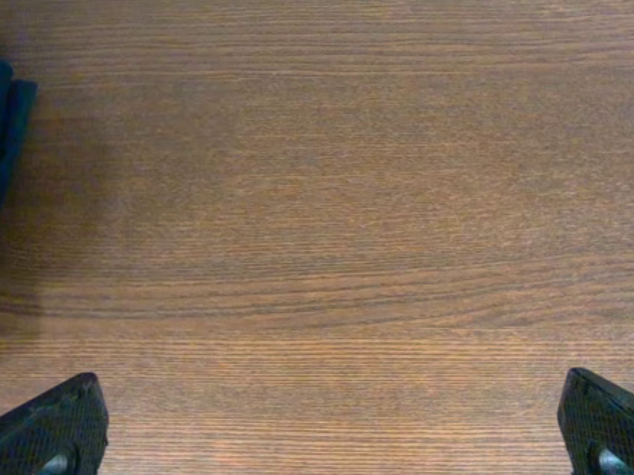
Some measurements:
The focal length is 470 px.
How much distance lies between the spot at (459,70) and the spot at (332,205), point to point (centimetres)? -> 13.0 centimetres.
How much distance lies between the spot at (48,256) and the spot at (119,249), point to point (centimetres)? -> 4.6 centimetres.
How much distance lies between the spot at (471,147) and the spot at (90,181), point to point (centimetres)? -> 25.1 centimetres.
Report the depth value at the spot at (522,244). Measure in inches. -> 10.9 inches.
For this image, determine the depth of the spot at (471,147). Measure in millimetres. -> 298 millimetres.
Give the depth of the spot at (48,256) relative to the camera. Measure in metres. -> 0.303 metres.
